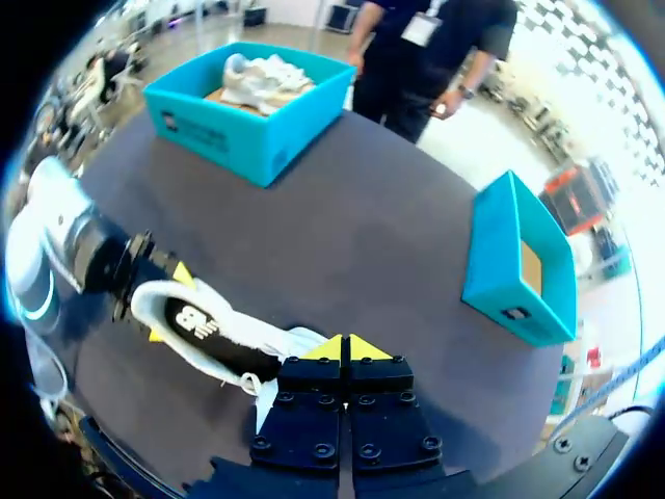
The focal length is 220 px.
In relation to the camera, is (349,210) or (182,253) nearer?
(182,253)

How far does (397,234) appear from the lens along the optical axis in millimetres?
383

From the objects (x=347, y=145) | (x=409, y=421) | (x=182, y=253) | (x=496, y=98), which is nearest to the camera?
(x=409, y=421)

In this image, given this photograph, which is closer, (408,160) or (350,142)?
(350,142)

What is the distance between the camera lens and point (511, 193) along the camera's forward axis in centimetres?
33.8

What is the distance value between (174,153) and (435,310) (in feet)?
1.982

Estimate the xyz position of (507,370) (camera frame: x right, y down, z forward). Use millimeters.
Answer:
(377, 270, 357)

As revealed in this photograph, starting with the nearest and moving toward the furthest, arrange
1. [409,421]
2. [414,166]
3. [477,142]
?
[409,421], [414,166], [477,142]

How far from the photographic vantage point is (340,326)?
0.992 feet

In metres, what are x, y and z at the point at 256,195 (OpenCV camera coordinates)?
(-0.152, -0.100, 0.334)

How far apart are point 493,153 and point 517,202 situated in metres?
2.818

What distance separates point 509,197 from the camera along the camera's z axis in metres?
0.342

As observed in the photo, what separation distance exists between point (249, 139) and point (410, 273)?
0.330 metres

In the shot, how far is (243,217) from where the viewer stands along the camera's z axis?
31.5 centimetres

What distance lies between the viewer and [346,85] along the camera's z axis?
0.365 m

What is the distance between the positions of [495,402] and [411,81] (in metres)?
0.926

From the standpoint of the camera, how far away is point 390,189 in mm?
415

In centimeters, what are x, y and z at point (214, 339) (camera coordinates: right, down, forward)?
(-16.9, 10.7, 22.8)

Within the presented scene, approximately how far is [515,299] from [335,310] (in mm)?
310

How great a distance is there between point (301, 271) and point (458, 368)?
1.085 ft

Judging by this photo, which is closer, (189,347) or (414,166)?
(189,347)

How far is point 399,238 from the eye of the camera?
1.250 feet

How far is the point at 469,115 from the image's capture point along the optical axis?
258.4cm
